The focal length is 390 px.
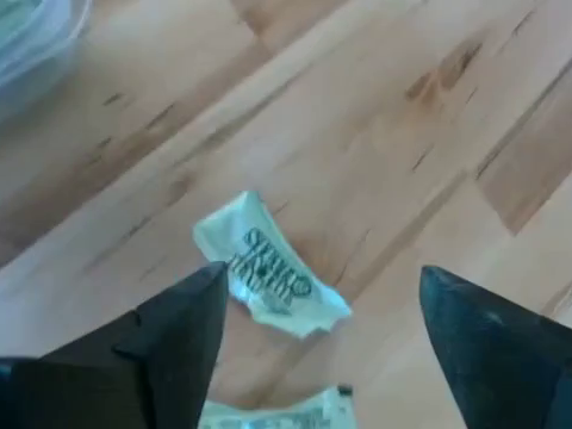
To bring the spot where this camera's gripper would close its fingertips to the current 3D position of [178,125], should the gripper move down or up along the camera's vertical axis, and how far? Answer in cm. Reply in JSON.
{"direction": "up", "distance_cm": 5.2}

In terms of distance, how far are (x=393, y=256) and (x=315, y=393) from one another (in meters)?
0.07

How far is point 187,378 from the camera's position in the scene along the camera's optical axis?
0.08m

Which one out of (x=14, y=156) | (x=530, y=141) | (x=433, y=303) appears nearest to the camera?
(x=433, y=303)

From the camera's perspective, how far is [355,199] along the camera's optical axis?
0.522 ft

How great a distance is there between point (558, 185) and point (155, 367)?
0.687ft

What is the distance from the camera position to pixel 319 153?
15.5 cm

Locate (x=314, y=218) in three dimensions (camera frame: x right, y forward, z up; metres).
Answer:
(0.011, 0.154, -0.002)

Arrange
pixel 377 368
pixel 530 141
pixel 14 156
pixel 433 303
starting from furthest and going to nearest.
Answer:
pixel 530 141 → pixel 377 368 → pixel 14 156 → pixel 433 303

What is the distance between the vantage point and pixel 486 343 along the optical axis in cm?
7.6

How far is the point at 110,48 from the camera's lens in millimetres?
134

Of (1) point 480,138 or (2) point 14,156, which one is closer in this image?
(2) point 14,156

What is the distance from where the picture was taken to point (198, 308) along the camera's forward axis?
0.08 m

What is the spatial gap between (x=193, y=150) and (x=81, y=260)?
0.05 metres

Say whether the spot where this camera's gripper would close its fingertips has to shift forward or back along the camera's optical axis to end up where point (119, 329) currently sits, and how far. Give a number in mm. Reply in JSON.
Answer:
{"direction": "back", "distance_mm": 41}

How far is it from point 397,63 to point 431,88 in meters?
0.02

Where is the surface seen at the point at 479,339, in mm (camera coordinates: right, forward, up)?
(40, 78, -26)

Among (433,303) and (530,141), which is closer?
(433,303)

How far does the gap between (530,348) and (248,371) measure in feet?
0.35

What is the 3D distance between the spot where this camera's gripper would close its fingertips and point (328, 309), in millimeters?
48

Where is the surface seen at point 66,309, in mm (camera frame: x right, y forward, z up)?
(-73, 129, -32)

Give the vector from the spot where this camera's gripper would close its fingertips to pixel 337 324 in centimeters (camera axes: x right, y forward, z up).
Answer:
(0.9, 4.7, -2.5)

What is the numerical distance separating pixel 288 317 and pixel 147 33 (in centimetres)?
11.5

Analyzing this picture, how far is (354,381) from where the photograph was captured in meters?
0.16

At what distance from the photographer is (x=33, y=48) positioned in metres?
0.11

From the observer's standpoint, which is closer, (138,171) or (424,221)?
(138,171)

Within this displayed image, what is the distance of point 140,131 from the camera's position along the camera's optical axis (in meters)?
0.14
